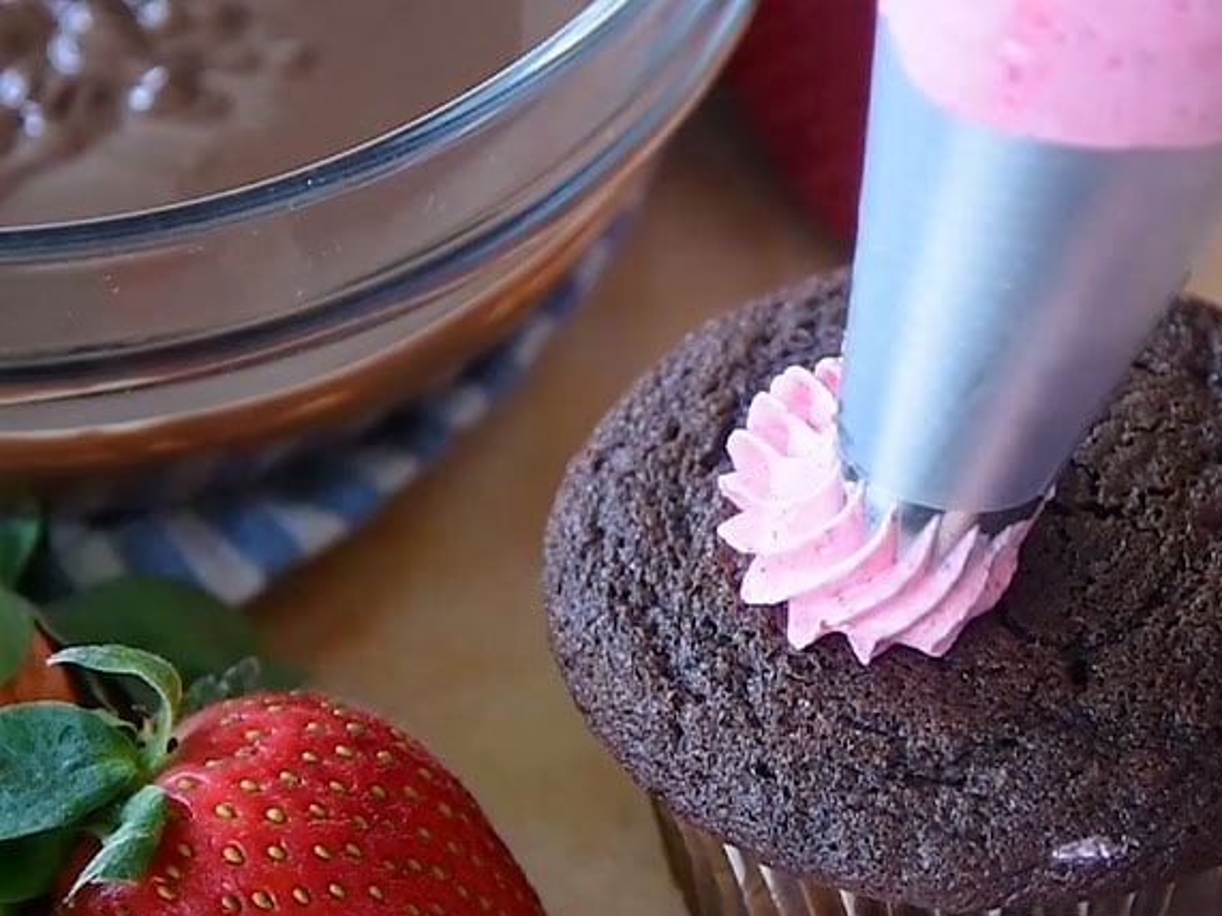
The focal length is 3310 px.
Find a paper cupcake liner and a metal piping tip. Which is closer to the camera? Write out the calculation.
Paper cupcake liner: at (812, 908), depth ≈ 29.4 cm
Metal piping tip: at (1006, 294), depth ≈ 22.9 cm
Depths: 22.9 < 29.4
Closer: metal piping tip
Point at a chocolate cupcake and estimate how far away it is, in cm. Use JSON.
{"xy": [1045, 692], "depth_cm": 27.4}
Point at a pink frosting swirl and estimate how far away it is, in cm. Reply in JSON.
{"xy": [842, 538], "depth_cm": 27.0}
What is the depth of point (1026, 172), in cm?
21.9
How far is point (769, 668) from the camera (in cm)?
27.8
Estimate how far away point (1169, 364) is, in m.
0.296
